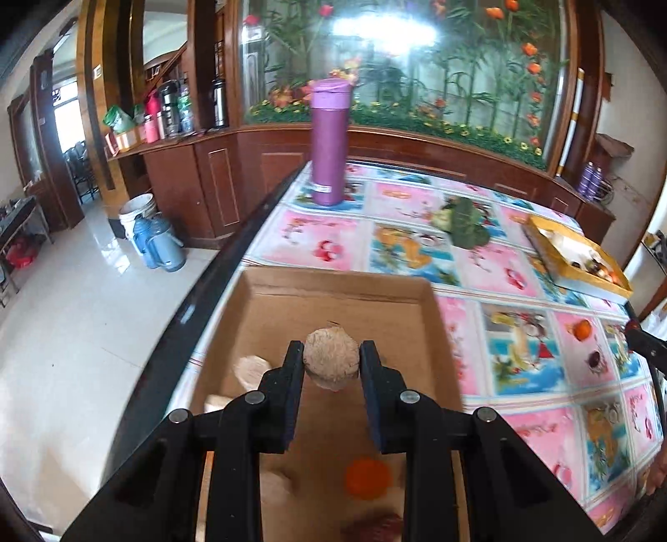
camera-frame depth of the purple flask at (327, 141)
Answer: 36.5 cm
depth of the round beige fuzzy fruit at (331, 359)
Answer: 11.1 cm
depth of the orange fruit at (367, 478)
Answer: 13.4 cm
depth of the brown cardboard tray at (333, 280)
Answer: 27.0 cm
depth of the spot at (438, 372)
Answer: 21.0 cm
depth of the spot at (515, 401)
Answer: 19.3 cm
